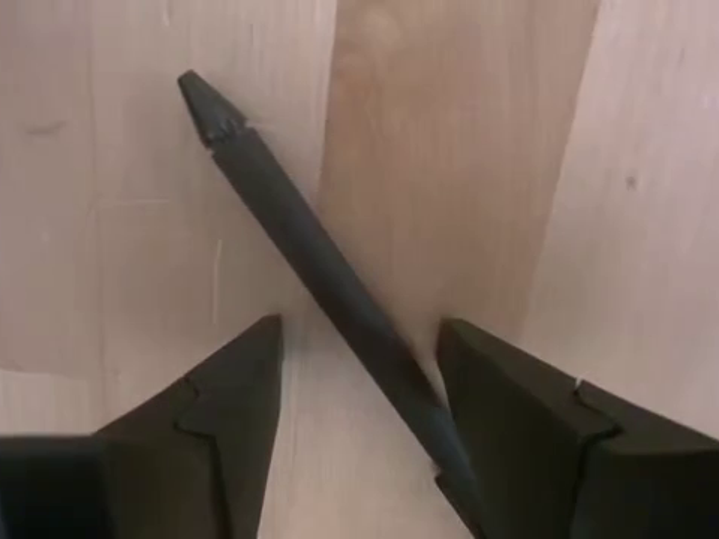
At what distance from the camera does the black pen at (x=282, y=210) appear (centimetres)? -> That's 8.3 cm.
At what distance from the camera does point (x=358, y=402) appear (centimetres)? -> That's 9.9 cm.
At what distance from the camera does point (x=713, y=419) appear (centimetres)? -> That's 10.6 cm.
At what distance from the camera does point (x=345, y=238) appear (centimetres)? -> That's 8.8 cm.
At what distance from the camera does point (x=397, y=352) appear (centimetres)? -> That's 9.5 cm.
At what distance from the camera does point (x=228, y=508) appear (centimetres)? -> That's 6.6 cm.
